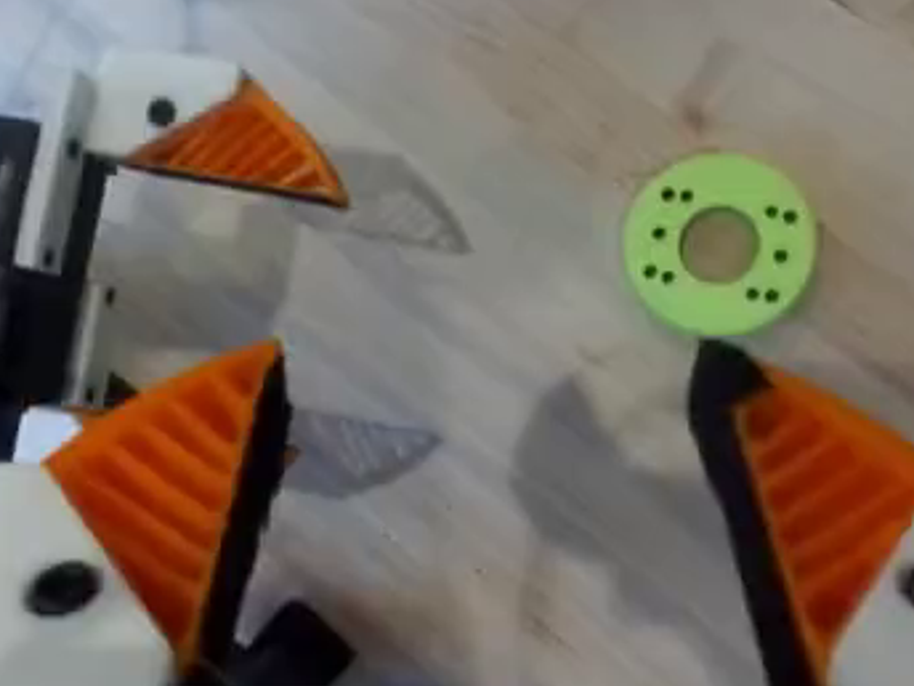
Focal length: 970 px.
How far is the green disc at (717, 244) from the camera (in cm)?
44.5
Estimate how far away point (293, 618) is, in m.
0.508
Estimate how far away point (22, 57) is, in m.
0.555
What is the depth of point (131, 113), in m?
0.345
